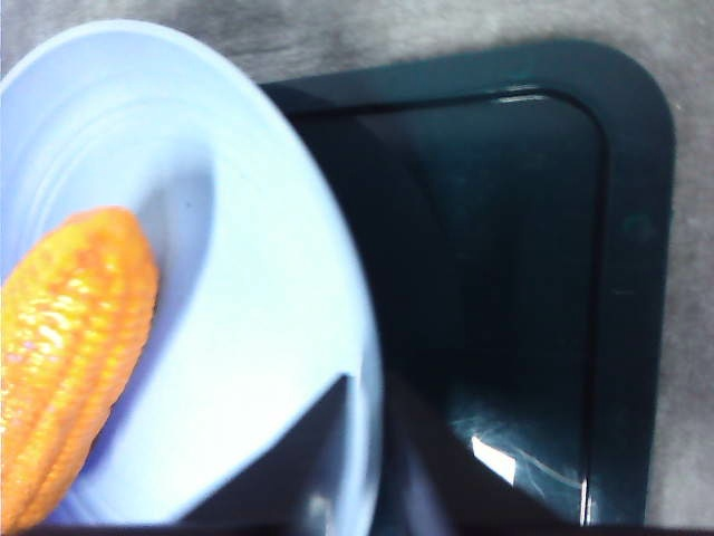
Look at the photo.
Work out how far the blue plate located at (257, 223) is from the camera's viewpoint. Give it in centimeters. 16.1
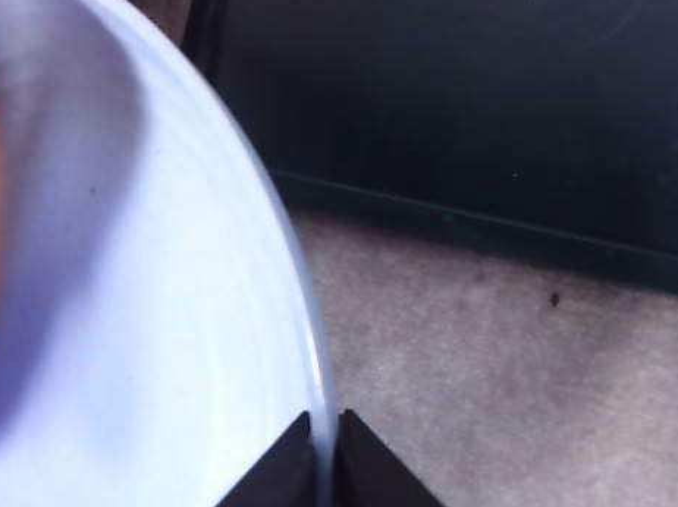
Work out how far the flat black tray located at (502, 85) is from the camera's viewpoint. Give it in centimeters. 21.8
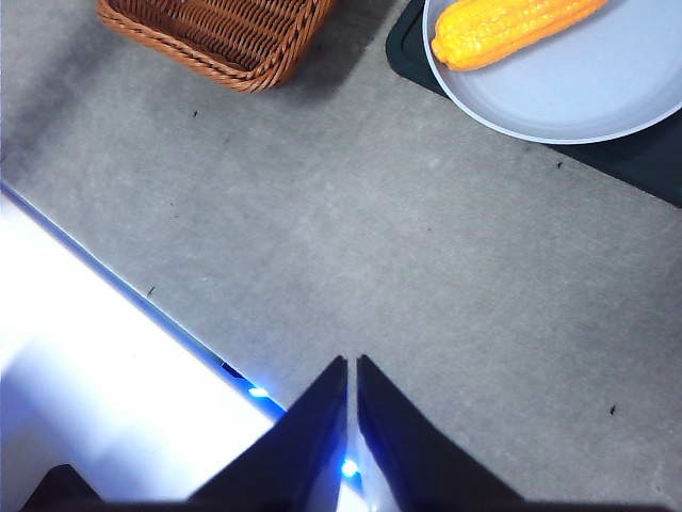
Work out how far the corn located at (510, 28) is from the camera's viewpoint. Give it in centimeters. 32.5
